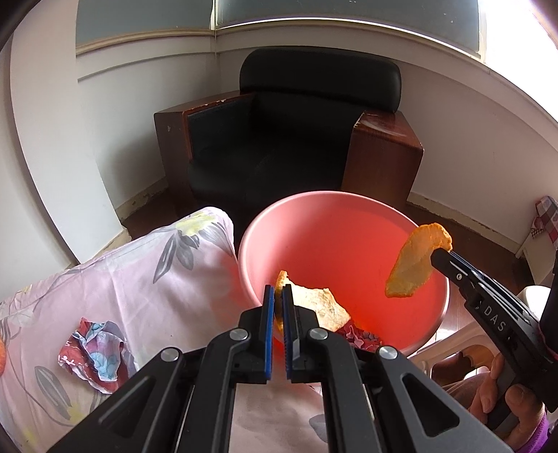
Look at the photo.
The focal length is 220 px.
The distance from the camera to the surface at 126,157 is 951 millimeters.
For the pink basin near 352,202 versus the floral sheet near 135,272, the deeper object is the pink basin.
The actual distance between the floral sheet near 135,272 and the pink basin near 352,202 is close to 290 millimeters.
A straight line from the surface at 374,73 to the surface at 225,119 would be 693 millimeters long.
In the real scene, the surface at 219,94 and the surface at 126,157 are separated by 589 millimeters, point to point.
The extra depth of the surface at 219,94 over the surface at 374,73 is 170 millimeters.
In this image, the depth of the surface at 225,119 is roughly 839 millimeters.
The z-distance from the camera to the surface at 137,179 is 1068 millimeters.
